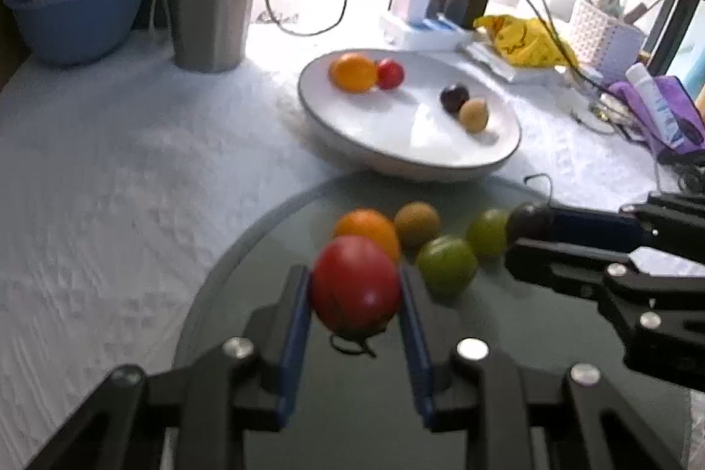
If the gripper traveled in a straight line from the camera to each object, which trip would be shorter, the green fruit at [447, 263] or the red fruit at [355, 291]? the red fruit
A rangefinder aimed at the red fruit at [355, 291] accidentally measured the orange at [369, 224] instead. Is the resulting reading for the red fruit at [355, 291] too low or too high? too high
